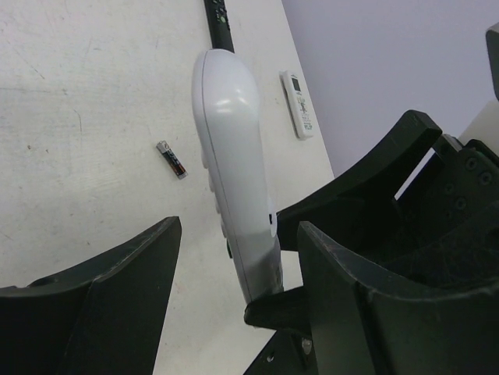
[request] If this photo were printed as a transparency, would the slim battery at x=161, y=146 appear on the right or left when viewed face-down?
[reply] right
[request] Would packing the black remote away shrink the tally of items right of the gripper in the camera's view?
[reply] no
